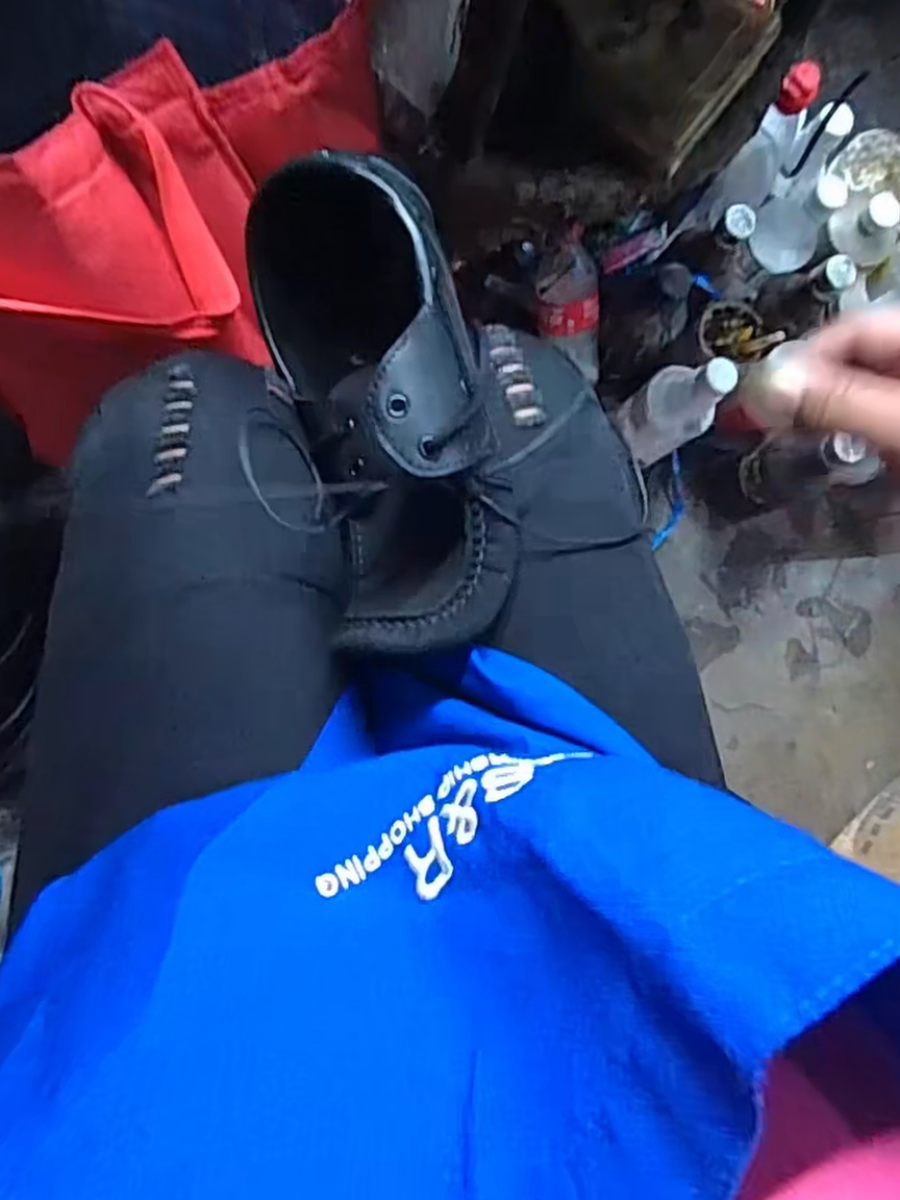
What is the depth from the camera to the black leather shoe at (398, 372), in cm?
33.3
